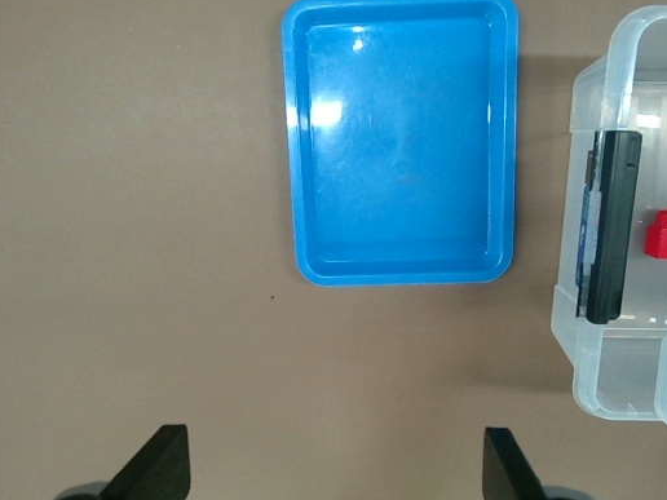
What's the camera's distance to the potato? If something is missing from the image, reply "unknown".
unknown
What's the distance to the point at [582, 159] from the camera position?
56.0 cm.
Where in the image can you see the red block? If something is missing from the image, reply "unknown".
[662, 233]
distance camera the point at [401, 153]
61.4 cm.
Find any box and give the pixel. If something is missing from the image, reply "unknown".
[596, 353]
Where in the image can you see the latch? If something is missing from the image, reply "unknown".
[609, 224]
